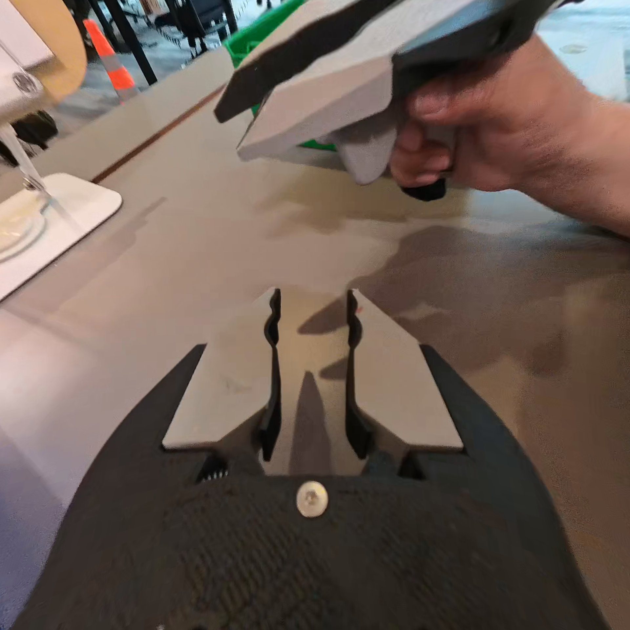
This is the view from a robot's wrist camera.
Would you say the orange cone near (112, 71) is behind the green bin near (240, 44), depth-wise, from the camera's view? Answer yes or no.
yes
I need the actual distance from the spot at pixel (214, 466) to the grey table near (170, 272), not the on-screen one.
Close to 241 millimeters.
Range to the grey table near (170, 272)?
The depth is 259 millimeters.
